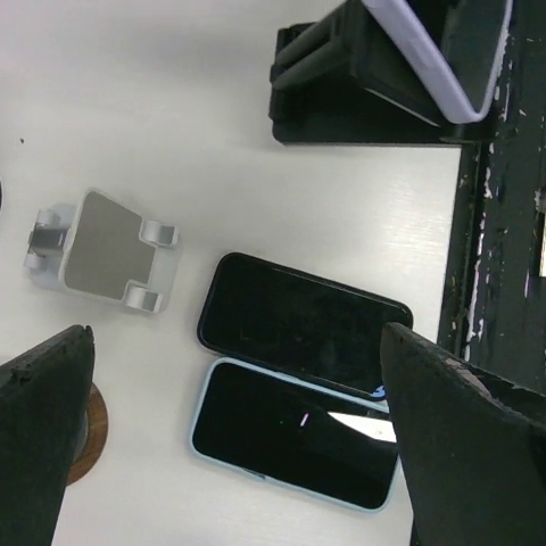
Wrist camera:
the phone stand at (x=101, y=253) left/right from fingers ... 8.5 cm to the left.
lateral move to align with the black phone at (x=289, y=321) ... 3.8 cm to the right.
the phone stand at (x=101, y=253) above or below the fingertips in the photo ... Above.
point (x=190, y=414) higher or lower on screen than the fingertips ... Lower.
